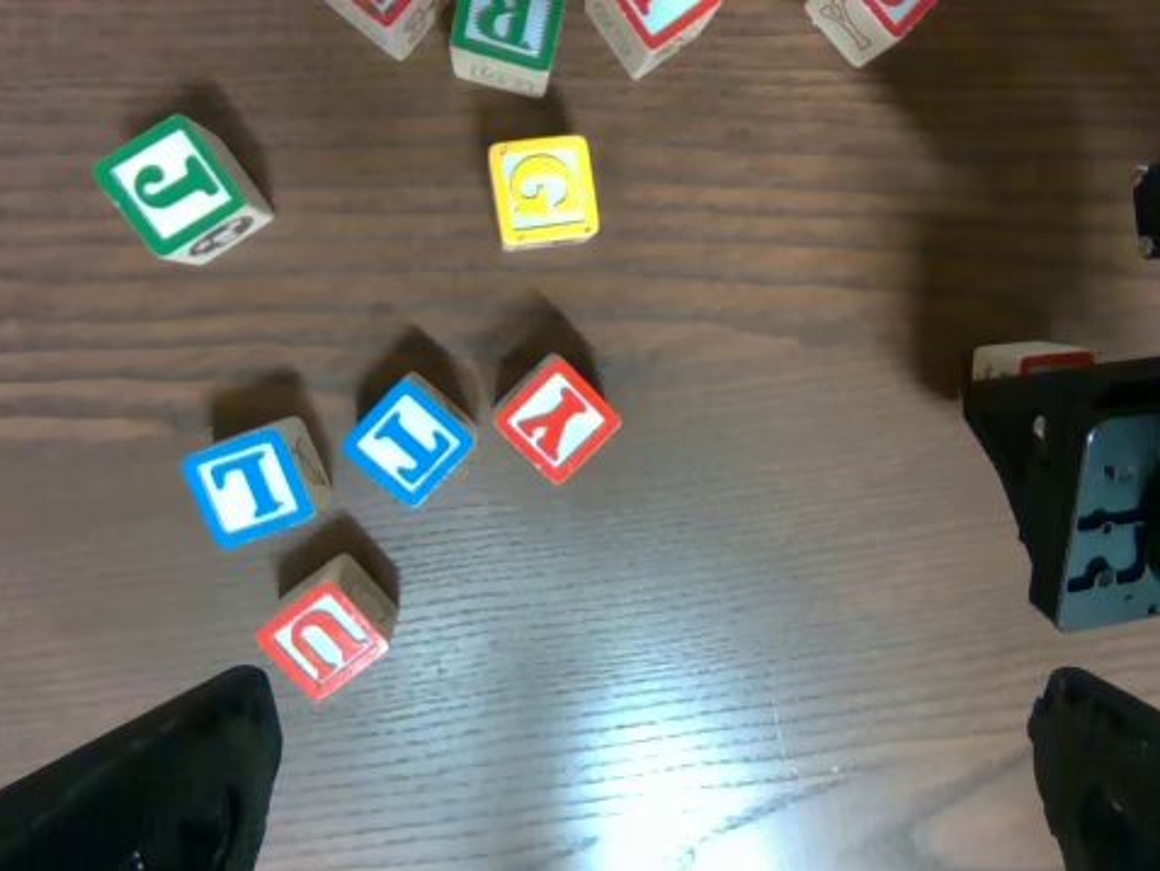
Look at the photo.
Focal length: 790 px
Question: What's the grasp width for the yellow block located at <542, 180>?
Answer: Roughly 2.9 centimeters.

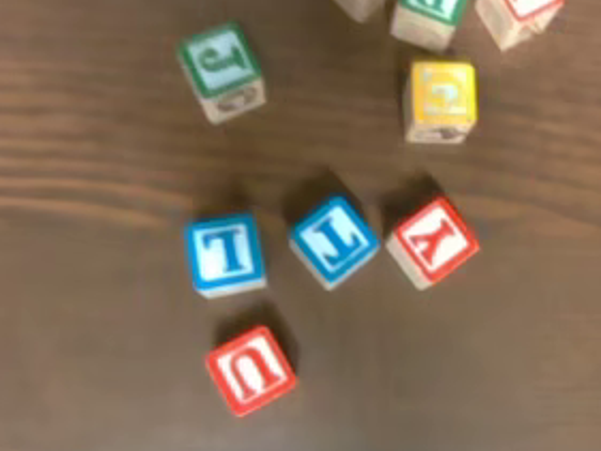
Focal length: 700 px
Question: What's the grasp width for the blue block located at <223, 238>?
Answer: Roughly 3.0 centimeters.

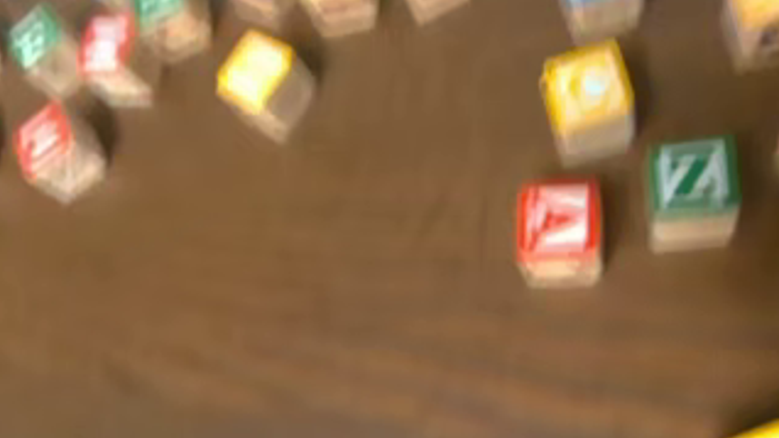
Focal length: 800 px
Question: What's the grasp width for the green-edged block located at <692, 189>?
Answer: Roughly 3.0 centimeters.

